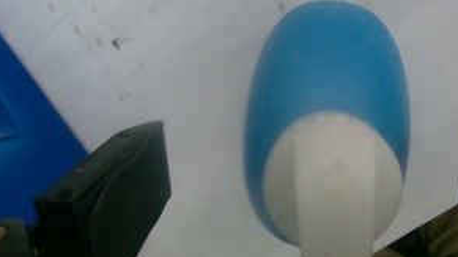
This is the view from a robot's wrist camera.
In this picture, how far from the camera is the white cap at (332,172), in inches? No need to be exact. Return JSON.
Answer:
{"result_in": 3}
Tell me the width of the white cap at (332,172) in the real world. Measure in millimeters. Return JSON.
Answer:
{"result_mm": 31}
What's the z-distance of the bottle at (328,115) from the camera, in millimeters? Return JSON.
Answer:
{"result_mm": 79}
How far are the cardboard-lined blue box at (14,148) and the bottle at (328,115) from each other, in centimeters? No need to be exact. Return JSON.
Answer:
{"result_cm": 24}
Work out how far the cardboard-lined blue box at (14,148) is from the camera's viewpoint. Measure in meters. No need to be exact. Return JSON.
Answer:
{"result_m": 0.22}
